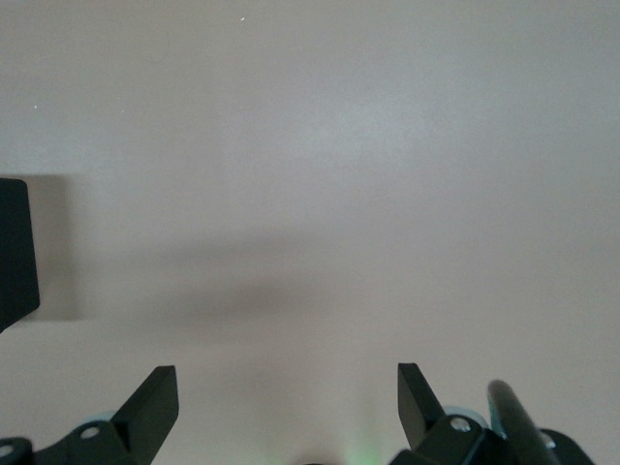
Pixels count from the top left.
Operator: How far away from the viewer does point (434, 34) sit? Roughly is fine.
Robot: It's about 0.58 meters away.
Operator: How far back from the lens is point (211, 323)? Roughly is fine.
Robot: The camera is 0.66 meters from point (211, 323).
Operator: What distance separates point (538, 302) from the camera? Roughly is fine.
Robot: Its depth is about 0.65 meters.
